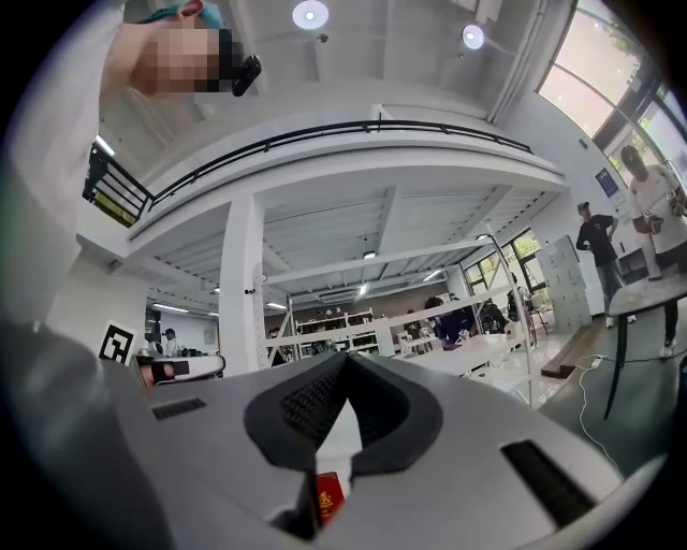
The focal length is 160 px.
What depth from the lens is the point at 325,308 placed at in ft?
17.884

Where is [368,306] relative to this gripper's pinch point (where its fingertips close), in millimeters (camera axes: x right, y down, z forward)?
(740, 1035, 5175)

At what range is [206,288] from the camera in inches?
127.24

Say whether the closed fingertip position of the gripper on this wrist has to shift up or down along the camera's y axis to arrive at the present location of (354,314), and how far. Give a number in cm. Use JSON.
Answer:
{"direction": "down", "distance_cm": 126.7}

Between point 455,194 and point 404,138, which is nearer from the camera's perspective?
point 404,138

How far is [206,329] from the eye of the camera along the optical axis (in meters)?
4.793

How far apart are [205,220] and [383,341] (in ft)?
19.465

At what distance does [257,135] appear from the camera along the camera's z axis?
6.728 ft

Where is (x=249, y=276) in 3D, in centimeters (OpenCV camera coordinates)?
(-68.0, 2.0, 104.5)

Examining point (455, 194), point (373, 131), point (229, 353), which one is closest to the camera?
point (229, 353)

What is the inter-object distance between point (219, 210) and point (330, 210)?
1253mm

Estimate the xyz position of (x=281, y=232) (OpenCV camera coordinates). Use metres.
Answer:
(-0.924, -0.588, 2.197)

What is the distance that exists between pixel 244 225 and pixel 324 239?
1516 mm

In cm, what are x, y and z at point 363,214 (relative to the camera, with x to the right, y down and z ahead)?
(23.3, -82.4, 217.2)

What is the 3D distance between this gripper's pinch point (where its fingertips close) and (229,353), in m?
1.119

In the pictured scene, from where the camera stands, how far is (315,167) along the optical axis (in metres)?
1.266

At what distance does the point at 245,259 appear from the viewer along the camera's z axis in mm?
1021

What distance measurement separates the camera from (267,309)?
16.172ft

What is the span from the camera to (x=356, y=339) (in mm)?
5722

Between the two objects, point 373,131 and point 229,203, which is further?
point 373,131

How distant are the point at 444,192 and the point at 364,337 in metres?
5.209

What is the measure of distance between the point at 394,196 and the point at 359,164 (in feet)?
1.919

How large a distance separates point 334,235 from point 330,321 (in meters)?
3.562

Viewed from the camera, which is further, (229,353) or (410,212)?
(410,212)

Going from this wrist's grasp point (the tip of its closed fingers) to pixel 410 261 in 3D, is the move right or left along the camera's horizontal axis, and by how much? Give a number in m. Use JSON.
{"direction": "right", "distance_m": 0.524}

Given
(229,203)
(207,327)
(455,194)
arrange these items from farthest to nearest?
1. (207,327)
2. (455,194)
3. (229,203)

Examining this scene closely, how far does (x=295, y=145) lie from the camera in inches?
50.09
